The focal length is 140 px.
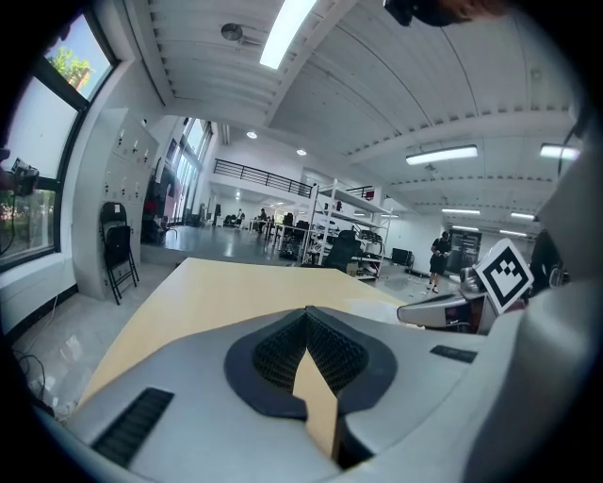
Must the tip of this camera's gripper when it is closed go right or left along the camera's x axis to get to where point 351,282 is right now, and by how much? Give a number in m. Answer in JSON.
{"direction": "right", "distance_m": 0.284}

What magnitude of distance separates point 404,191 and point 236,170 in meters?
5.40

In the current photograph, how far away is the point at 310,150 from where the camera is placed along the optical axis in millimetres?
2505

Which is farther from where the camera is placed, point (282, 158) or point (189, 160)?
point (282, 158)

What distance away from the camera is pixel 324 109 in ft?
5.38

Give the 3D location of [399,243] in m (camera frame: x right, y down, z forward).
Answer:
(4.017, 0.112, 5.257)

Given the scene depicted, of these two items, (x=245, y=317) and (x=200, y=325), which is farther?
(x=245, y=317)

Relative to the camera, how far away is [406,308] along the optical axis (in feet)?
0.55

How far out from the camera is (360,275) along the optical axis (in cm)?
298.2

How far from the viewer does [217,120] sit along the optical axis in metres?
1.70

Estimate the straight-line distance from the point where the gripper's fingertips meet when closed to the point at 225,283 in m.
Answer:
0.50

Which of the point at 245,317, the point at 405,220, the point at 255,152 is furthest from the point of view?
the point at 405,220

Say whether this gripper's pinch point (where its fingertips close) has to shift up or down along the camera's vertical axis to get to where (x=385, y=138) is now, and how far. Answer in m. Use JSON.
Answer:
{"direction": "up", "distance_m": 1.800}

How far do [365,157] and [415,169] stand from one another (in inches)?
50.04

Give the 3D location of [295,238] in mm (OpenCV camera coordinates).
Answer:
(-277, -103, 4921)

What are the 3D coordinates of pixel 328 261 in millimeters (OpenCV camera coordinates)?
(372, 308, 2082)

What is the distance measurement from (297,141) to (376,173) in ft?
7.16

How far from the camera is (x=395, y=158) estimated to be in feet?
7.72

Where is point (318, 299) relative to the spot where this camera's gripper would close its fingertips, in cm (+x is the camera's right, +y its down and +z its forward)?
(5.4, 17.8, 42.8)

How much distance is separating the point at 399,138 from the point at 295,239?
13.124ft

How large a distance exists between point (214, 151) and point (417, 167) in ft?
19.82

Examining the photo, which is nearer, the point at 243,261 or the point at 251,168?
the point at 243,261

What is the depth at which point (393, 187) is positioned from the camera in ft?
11.89

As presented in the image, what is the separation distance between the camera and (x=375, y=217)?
3552 mm

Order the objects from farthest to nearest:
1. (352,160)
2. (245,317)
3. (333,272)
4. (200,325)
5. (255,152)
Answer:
(255,152) → (352,160) → (333,272) → (245,317) → (200,325)

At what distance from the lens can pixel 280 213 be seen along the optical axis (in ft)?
17.62

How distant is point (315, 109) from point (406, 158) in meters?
1.65
